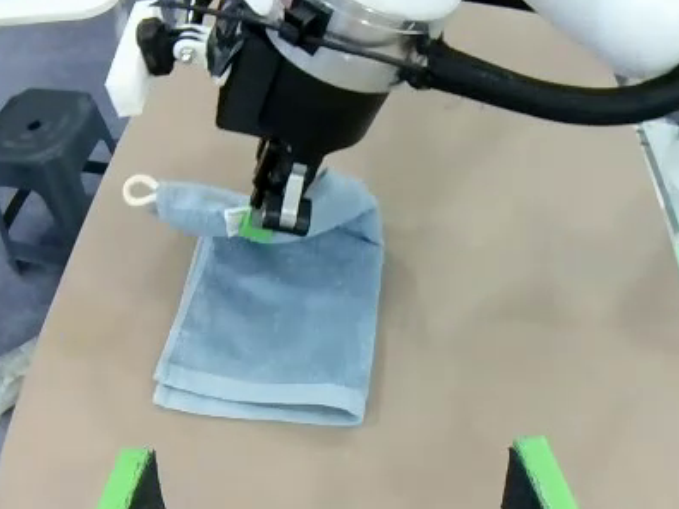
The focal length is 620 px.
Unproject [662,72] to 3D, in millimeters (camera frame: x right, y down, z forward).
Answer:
(162, -93, 275)

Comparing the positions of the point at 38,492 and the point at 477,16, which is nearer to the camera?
the point at 38,492

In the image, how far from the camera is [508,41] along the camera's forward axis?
803 mm

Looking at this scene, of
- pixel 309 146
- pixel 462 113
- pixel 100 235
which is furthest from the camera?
pixel 462 113

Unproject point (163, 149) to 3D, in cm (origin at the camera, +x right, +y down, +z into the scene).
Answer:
(-18.6, -11.3, 64.0)

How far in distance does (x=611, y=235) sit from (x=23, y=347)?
1397mm

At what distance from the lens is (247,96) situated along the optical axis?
32.0 centimetres

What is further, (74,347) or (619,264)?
(619,264)

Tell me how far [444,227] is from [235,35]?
0.34 meters

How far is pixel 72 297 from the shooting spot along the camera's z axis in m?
0.52

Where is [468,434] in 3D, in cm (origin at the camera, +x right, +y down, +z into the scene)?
(10.1, 13.9, 46.3)

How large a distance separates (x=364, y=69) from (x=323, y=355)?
0.898ft

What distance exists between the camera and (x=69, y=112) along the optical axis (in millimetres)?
1373

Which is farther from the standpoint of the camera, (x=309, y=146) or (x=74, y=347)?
(x=74, y=347)

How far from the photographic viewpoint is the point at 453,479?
440 mm

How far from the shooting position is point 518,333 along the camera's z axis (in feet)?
1.72

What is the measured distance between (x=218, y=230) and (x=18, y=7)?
696 mm

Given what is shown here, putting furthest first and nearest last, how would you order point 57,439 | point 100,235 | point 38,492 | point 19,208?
point 19,208 → point 100,235 → point 57,439 → point 38,492

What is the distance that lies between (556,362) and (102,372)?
382 mm

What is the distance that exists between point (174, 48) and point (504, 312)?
36.1 centimetres

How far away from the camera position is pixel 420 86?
0.949 ft

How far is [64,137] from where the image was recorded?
4.297 feet

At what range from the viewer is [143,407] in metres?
0.46
